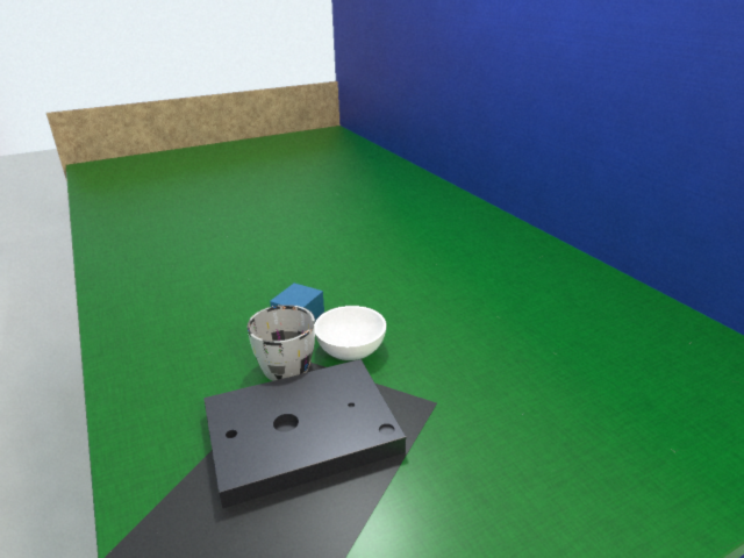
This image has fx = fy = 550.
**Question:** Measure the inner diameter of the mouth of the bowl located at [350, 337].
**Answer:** 10 centimetres

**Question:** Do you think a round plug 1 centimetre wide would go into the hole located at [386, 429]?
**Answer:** yes

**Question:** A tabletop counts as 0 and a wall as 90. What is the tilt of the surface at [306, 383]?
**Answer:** 0 deg

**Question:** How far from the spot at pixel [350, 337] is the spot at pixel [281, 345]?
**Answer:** 16 centimetres

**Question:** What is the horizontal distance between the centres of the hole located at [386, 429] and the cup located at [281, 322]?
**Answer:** 21 centimetres

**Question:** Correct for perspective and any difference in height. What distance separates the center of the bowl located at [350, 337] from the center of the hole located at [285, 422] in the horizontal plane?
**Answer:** 20 centimetres

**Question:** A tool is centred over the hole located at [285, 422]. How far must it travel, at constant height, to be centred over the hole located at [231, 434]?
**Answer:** 7 centimetres

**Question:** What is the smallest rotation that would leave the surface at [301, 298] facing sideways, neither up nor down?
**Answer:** 89 deg

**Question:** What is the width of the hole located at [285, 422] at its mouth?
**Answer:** 3 centimetres

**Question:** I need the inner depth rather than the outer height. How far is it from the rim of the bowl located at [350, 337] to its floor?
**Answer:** 4 centimetres

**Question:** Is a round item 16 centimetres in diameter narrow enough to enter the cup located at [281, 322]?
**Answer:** no

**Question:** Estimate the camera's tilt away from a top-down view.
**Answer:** 61 deg

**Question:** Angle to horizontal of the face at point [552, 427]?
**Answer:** 0 deg

